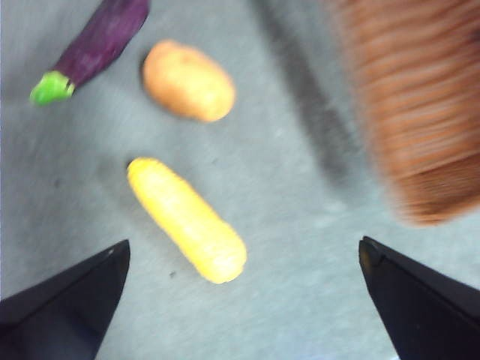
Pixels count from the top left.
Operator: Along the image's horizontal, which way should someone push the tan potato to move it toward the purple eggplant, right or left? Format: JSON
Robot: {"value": "left"}
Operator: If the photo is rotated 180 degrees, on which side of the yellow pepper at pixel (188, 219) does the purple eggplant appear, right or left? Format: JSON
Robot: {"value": "right"}
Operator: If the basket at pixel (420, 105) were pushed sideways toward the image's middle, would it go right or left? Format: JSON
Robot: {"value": "left"}
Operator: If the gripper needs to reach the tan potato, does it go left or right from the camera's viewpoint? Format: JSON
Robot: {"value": "left"}
